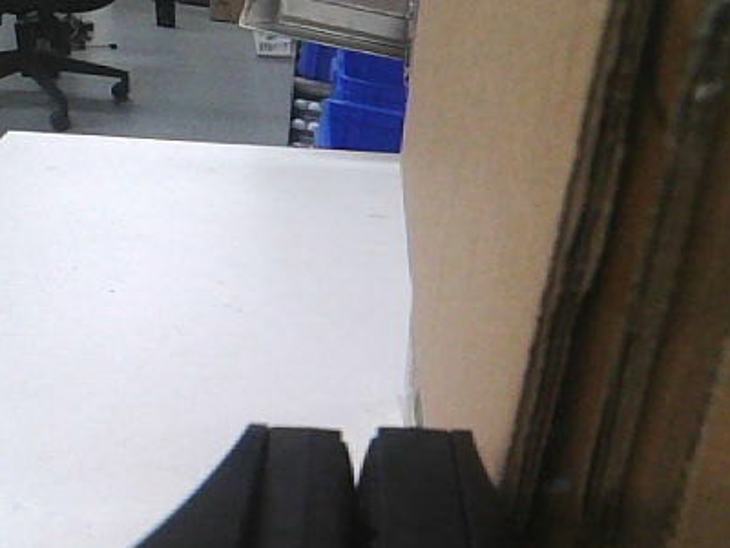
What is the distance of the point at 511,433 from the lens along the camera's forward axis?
10.8 cm

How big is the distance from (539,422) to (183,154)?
663 mm

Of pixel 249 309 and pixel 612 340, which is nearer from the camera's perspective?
pixel 612 340

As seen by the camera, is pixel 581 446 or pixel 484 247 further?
pixel 484 247

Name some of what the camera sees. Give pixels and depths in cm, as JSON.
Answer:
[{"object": "white table", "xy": [104, 355], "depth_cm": 46.0}, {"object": "box", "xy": [542, 172], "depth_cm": 10.6}]

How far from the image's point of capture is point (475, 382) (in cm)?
14.3

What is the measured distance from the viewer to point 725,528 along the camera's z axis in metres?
0.094

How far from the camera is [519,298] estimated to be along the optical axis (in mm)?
114

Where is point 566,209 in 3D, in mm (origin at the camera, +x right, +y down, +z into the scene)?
(21, -7, 94)

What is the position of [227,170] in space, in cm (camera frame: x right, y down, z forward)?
(-10.7, -8.0, 70.0)

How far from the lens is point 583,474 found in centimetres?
9.9

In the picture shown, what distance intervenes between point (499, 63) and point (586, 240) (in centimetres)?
6.9

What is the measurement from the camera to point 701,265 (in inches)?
3.31

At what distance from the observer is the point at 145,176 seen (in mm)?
681

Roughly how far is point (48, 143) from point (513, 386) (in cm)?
69.1

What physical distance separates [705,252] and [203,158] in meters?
0.664

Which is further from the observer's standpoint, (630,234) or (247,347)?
(247,347)

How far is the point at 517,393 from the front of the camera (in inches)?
4.20
